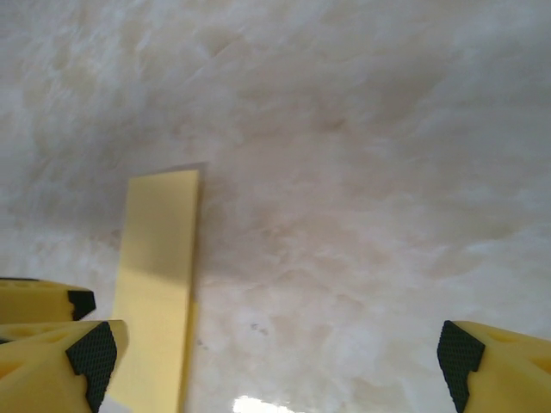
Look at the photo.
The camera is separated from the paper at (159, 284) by 29.1 cm.
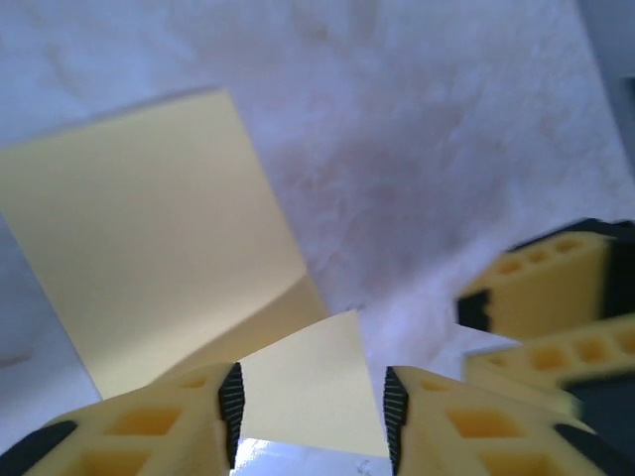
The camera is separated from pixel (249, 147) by 18.4 cm.
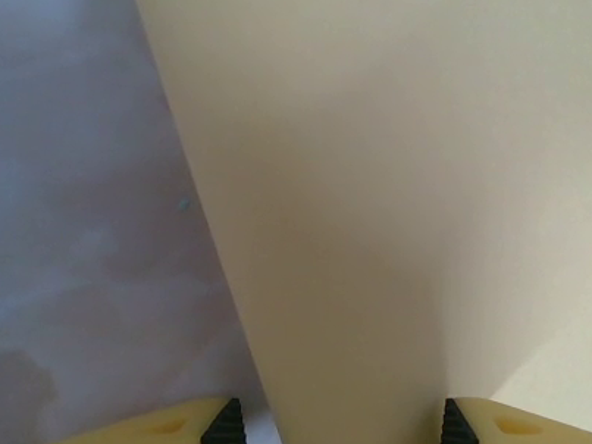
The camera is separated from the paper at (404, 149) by 9.0 cm.
